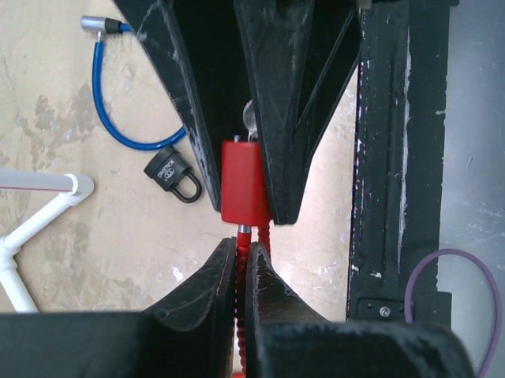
With a single light equally far from each, which of the red lock at pixel (245, 208) or the black padlock at pixel (166, 169) would shade a bigger patch of the surface behind it?

the black padlock

If a slot were cut just big enough for the black padlock at pixel (166, 169) to pass through lying flat, could the red lock at pixel (245, 208) also pass through it?

yes

If a finger tracing straight across the picture must touch the red lock at pixel (245, 208) before the black padlock at pixel (166, 169), does it start from the right or left?

right

When the red lock at pixel (245, 208) is pulled away from the black padlock at pixel (166, 169), which side of the red lock at pixel (245, 208) goes first, right or left?

right

Would the black padlock at pixel (166, 169) need a longer hook than the red lock at pixel (245, 208) to pull it in to the camera?

yes

